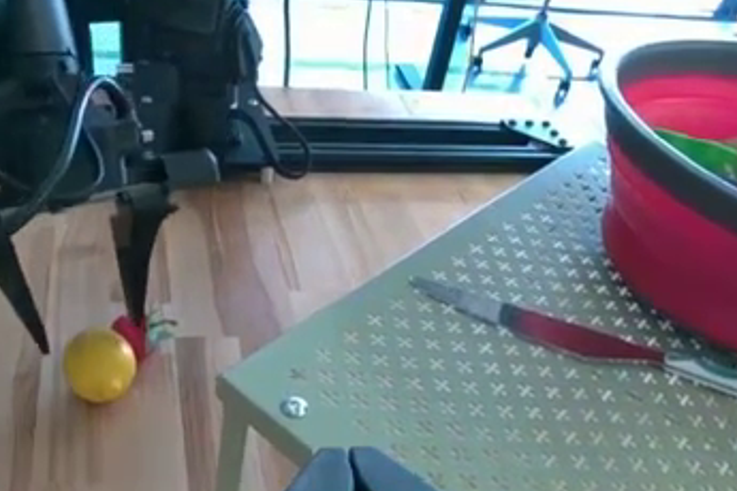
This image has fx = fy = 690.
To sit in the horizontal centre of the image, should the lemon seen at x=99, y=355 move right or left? right
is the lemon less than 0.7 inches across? No
